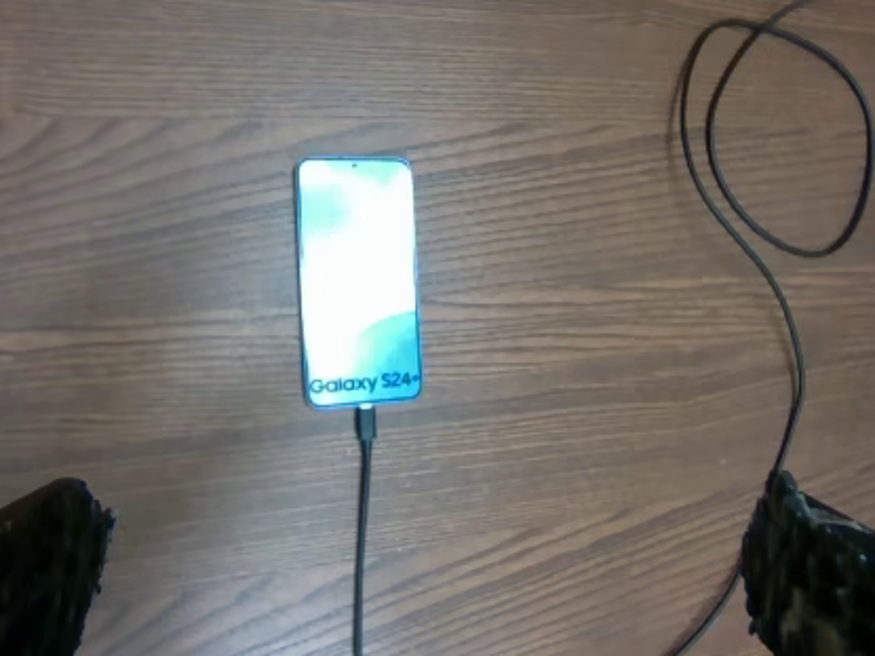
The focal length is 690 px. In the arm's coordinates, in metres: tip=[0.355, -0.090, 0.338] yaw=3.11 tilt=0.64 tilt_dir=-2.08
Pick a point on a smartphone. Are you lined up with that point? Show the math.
Smartphone: at (355, 190)
Where the gripper would land if it went straight down: (250, 384)
Offset right in the picture ≈ 0.062 m
Offset up in the picture ≈ 0.125 m
Picture right, in the arm's axes = (cos(yaw), sin(yaw)) = (cos(3.11), sin(3.11)) = (-1.000, 0.032)
Picture up, in the arm's axes = (-sin(yaw), cos(yaw)) = (-0.032, -1.000)
Move = offset right × picture right + offset up × picture up = 0.062 × (-1.000, 0.032) + 0.125 × (-0.032, -1.000) = (-0.066, -0.123) m
Target = tip + move = (0.355, -0.090) + (-0.066, -0.123) = (0.289, -0.213) m
Length of the move = √((-0.066)² + (-0.123)²) = 0.140 m
Lined up (within 0.02 m)? 0.140 ≥ 0.02, so no
